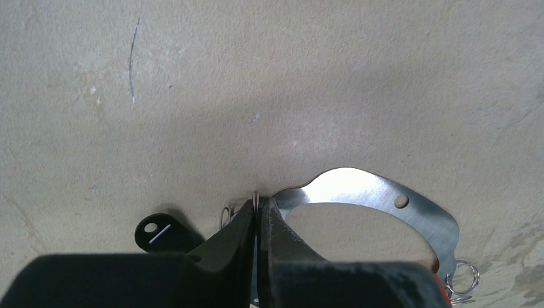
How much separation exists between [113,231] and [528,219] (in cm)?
25.8

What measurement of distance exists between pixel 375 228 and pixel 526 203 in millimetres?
99

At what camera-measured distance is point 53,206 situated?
0.143m

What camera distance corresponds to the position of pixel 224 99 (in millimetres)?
129

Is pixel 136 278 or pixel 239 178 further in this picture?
pixel 239 178

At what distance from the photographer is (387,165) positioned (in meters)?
0.152

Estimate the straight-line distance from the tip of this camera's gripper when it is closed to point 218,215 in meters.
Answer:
0.027

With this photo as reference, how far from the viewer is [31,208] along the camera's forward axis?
0.142 m

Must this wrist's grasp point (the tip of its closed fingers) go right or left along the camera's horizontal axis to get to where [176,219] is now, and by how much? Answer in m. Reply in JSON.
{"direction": "left", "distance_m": 0.048}

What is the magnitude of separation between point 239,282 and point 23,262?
0.164 meters

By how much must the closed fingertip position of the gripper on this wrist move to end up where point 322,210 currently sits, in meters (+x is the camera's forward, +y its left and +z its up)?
(0.012, -0.035, -0.007)

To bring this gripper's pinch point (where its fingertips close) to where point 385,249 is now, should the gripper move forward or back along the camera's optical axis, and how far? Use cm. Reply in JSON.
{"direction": "forward", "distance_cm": 3.0}

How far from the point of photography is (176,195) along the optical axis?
5.79 inches

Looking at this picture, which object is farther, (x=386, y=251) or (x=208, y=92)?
(x=386, y=251)

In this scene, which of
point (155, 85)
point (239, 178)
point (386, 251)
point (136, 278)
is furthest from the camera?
point (386, 251)

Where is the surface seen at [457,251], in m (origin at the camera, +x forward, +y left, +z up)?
(0.185, -0.123, -0.064)

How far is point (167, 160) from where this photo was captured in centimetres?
13.8

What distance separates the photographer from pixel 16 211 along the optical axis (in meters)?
0.142

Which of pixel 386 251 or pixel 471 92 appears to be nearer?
pixel 471 92

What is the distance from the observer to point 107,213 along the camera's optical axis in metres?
0.148

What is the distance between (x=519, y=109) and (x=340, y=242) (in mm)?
122

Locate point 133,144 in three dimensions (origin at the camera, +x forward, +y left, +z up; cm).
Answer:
(13.3, 7.0, 0.6)

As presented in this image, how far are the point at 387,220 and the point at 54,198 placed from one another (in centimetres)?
18.5

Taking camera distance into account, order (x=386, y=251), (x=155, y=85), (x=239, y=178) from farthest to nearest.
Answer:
(x=386, y=251)
(x=239, y=178)
(x=155, y=85)

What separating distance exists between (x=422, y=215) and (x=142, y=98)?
0.170 m

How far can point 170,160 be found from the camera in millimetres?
139

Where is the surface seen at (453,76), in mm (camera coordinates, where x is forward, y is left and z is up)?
(135, -87, 39)
